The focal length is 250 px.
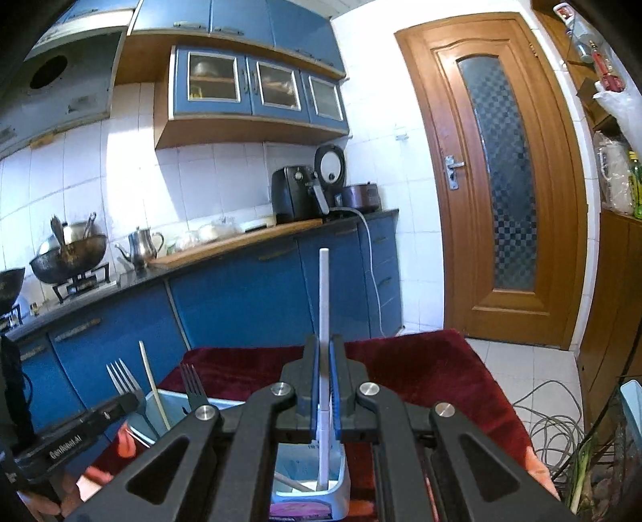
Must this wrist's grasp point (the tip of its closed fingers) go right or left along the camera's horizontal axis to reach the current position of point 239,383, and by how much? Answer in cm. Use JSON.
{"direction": "left", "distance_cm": 14.1}

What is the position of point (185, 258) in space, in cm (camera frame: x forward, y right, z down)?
(55.9, -34.8, -5.2)

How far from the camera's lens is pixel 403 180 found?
4.197ft

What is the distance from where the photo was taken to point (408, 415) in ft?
0.22

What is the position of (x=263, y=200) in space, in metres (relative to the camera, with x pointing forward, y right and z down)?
(1.310, -0.327, -0.438)

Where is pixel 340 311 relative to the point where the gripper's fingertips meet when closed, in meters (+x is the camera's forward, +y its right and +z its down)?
(0.937, 0.079, 0.106)

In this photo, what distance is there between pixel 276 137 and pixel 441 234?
3.522 feet

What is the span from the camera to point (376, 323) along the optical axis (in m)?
1.31

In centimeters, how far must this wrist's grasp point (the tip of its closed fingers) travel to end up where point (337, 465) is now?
11.9

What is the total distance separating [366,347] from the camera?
0.43m

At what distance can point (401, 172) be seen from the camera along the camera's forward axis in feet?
4.17

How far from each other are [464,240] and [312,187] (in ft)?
2.71

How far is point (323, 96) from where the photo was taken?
3.839 ft

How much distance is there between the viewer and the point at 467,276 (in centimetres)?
117.6

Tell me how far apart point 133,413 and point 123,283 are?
462 millimetres

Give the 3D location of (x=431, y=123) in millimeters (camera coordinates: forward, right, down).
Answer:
(1022, 586, -824)

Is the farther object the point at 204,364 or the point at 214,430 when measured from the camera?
the point at 204,364

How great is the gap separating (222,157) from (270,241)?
0.70 meters

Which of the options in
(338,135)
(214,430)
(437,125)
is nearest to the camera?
(214,430)

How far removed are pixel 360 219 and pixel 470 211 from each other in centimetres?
59.4

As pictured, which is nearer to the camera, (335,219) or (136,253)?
(136,253)

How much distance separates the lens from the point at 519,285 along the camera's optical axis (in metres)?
1.00

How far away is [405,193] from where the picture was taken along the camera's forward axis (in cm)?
130.2

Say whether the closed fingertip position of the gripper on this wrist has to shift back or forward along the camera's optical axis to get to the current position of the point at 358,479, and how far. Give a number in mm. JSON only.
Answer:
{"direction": "forward", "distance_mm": 63}

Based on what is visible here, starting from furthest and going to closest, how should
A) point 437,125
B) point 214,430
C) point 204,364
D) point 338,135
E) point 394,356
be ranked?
point 338,135 → point 437,125 → point 204,364 → point 394,356 → point 214,430

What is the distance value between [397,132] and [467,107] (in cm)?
44.8

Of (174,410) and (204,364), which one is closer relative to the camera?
(174,410)
